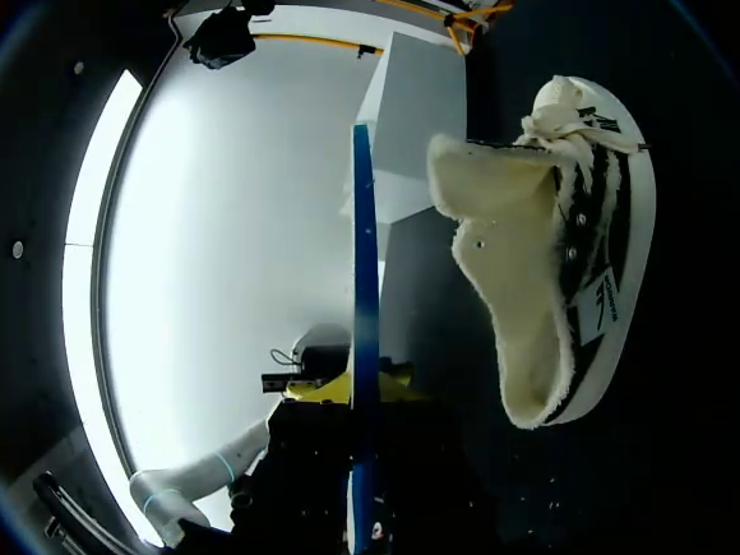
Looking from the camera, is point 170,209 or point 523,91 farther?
point 170,209

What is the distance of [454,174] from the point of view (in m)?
0.149

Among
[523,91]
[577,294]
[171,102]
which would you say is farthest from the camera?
[171,102]

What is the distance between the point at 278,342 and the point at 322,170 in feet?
3.406

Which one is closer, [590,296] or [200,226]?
[590,296]

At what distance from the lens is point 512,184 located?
0.474 feet

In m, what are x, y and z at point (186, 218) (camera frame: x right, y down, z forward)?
(-1.099, -0.355, 1.321)

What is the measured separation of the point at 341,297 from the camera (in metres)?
1.549

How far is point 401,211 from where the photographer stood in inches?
21.43

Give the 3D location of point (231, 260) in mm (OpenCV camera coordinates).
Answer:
(-791, -95, 1396)

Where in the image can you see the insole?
(365,334)

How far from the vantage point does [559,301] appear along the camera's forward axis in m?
0.096

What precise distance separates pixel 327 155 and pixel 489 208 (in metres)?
1.514

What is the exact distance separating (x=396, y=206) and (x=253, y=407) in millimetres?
1549

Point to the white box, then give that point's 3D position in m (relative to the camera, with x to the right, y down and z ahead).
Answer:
(416,102), at (0.070, -0.258, 0.334)

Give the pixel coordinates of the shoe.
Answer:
(555, 257)

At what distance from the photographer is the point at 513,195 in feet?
0.490

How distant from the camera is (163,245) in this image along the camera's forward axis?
4.263 feet

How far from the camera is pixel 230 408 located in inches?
55.19

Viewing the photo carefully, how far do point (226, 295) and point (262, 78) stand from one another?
1.447 meters
